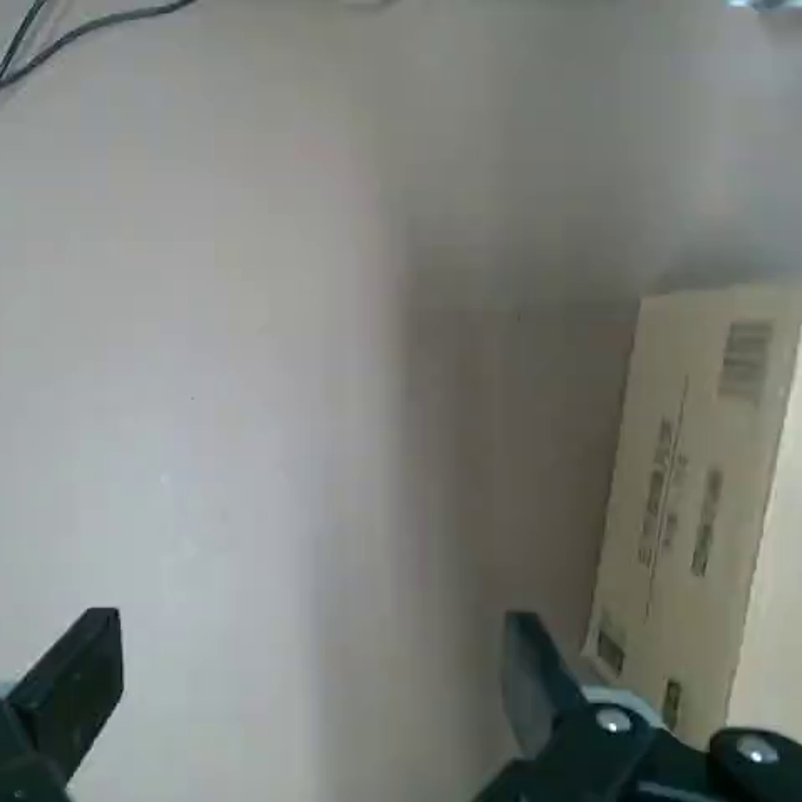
What's the depth of the box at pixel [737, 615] in this frame (centimetres)? A rough figure will do. Spell it out.
Forty-one centimetres.
Which way, and how far, should the hand shift sideways to be centered on the box (centimetres)? A rough figure will do. Spell it out.
Twenty-five centimetres right.
